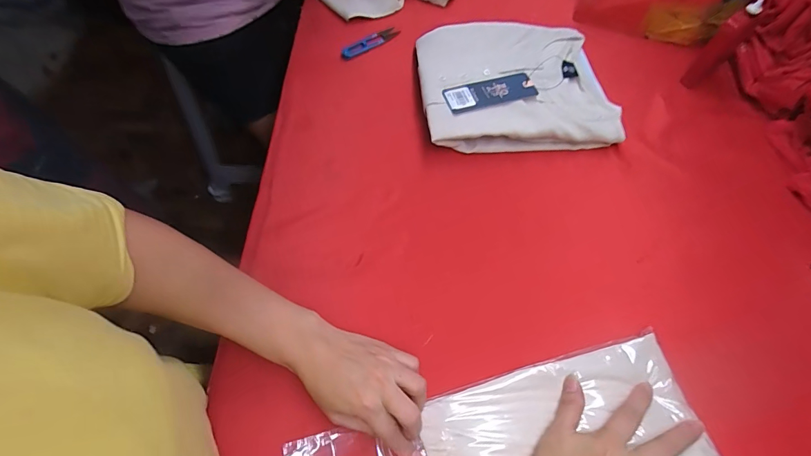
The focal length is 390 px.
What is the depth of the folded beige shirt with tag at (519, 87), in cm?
54.1
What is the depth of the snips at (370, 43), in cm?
59.3
